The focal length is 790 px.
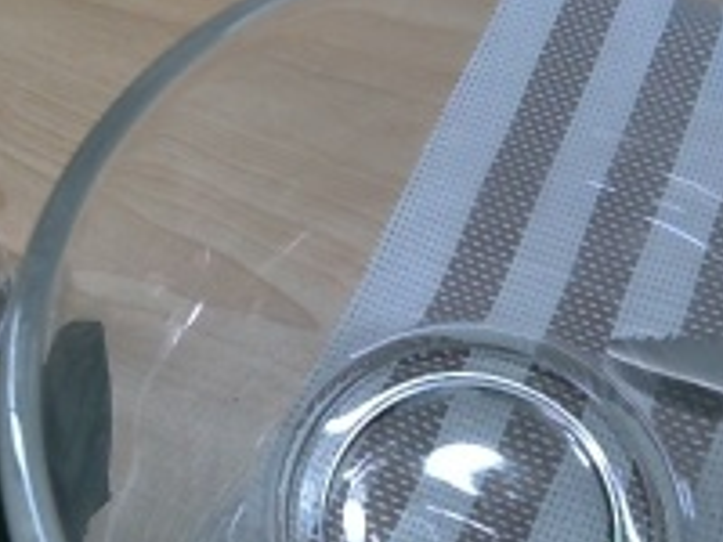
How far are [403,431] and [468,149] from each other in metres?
0.062

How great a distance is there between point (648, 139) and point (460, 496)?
84mm

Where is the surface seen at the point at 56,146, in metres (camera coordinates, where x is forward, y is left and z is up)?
(0.171, 0.066, 0.027)

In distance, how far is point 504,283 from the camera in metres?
0.147

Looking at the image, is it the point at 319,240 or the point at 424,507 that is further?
the point at 319,240

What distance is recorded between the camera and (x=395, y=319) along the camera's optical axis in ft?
0.476

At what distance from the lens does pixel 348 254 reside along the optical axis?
15.2 cm

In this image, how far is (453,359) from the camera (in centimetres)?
14.0

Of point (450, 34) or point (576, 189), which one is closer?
point (576, 189)

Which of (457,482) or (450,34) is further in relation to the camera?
(450,34)

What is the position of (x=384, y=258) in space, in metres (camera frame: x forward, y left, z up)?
(0.152, -0.005, 0.002)

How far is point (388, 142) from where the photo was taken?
0.541 ft

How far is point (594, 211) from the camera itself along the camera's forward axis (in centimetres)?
15.4

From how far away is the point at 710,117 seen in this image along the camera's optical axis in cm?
16.3

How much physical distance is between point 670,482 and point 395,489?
0.150 ft

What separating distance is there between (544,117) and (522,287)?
0.041m

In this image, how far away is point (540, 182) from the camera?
6.22 inches
